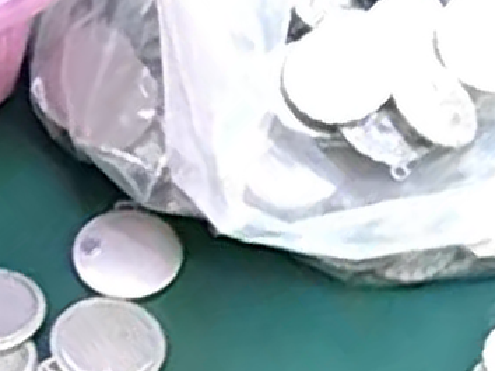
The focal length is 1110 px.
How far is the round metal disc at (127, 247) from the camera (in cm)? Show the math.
Endpoints: (71, 254), (184, 254)
Real size ~ 4.3 cm
Apparent size = 184 - 71 = 113 px
Depth = focal length * real size / apparent size = 1110 * 4.3 / 113 = 42.2 cm
